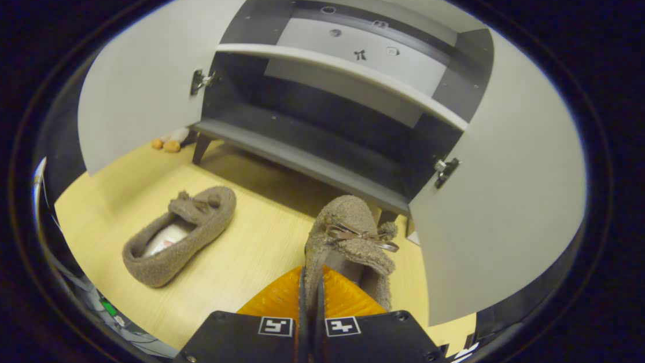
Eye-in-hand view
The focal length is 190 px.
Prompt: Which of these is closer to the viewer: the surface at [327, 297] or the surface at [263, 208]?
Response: the surface at [327, 297]

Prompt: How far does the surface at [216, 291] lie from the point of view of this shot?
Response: about 170mm

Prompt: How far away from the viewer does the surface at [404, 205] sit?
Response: about 310mm

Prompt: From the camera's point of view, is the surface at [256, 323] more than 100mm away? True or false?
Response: false

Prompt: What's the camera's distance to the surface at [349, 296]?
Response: about 93mm

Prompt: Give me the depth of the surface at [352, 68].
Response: about 218mm

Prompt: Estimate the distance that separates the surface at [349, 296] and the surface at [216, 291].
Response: about 191mm

